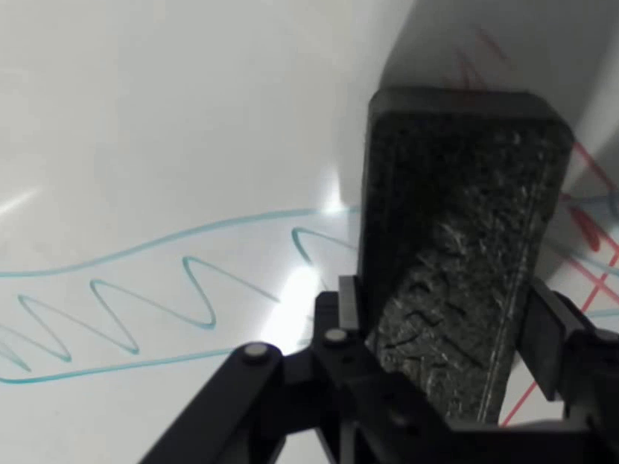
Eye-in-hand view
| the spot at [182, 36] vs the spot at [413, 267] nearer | the spot at [413, 267] |
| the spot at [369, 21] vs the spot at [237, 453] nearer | the spot at [237, 453] |
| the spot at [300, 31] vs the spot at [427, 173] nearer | the spot at [427, 173] |
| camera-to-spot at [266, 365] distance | 11.3 cm |
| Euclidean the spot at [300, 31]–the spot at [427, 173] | 6.3 cm |
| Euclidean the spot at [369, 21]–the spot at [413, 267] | 7.4 cm |
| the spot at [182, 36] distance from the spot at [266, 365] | 11.0 cm |
